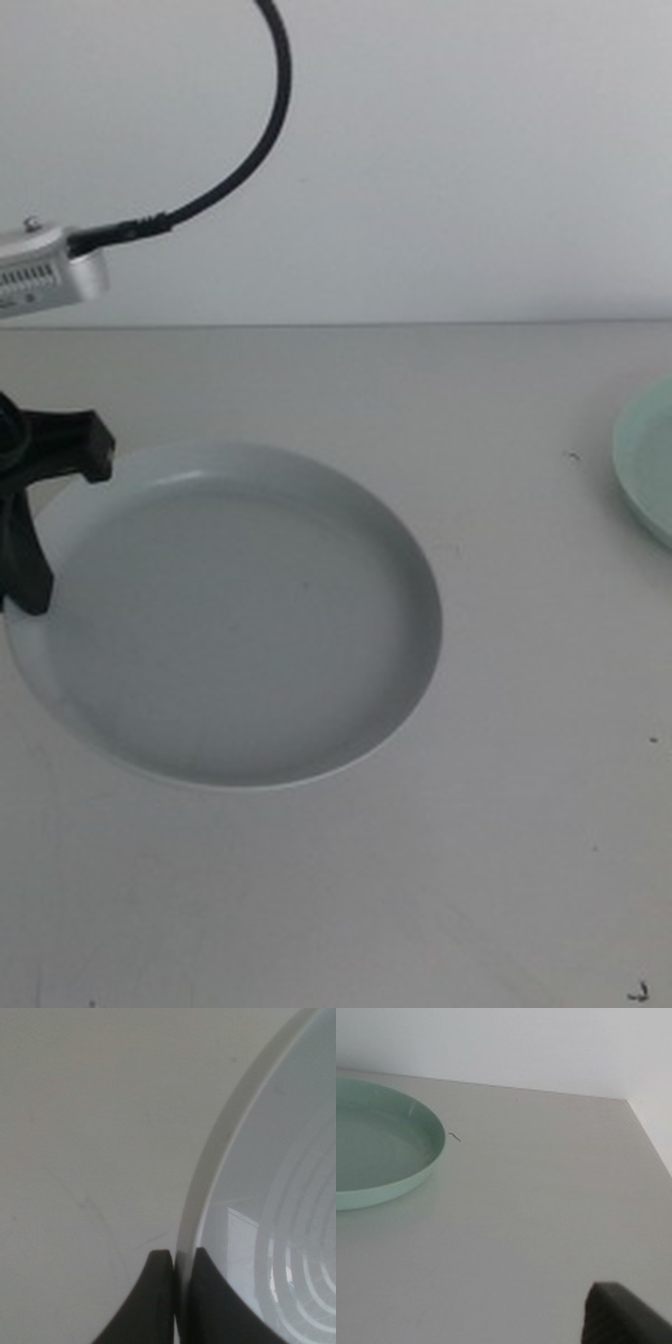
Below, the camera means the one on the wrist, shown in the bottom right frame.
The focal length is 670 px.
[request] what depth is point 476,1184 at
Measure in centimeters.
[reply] Roughly 47.9 centimeters.
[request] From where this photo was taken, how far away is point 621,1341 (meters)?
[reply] Roughly 0.103 meters.
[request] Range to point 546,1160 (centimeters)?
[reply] Roughly 53.0 centimeters.
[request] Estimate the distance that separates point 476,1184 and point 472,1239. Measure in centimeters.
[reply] Roughly 6.9 centimeters.
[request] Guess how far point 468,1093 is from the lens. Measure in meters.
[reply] Roughly 0.624 meters.
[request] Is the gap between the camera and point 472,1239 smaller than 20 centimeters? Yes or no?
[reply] No.
